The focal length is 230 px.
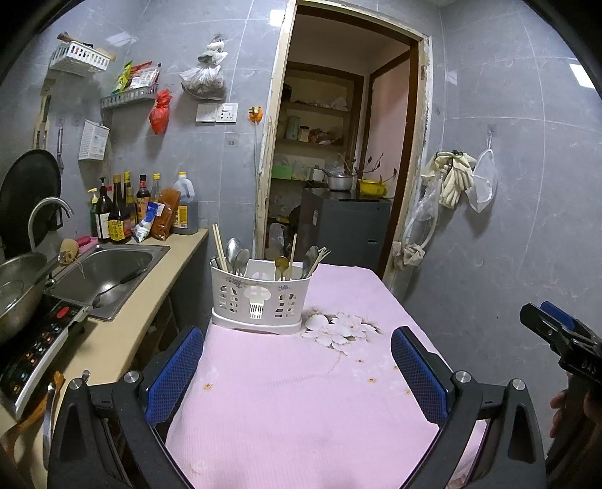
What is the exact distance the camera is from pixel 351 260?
5.106 feet

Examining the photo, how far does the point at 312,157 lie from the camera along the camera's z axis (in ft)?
7.071

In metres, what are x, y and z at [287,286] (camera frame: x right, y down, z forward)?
(-0.017, 0.043, 0.409)

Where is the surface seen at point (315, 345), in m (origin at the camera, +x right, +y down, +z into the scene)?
(0.035, 0.161, 0.431)

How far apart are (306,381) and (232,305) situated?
0.636 feet

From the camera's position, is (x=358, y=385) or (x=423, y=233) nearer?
(x=358, y=385)

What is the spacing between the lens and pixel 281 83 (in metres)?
0.761

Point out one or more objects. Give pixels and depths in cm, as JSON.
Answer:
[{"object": "small ladle", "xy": [281, 265], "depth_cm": 45.5}, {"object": "table", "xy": [301, 414], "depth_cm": 28.6}, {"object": "counter", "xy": [143, 320], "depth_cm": 40.0}]

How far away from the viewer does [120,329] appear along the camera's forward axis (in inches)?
14.04

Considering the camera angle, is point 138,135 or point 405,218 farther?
point 405,218

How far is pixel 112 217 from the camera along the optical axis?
25.91 inches

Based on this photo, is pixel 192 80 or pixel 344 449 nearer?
pixel 344 449

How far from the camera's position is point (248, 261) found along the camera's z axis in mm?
457

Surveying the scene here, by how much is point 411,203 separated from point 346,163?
4.063ft

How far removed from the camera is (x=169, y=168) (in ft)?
2.701

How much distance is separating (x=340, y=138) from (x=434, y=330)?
1.934 metres

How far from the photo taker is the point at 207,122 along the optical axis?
30.10 inches

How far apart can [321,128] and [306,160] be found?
1.231 feet
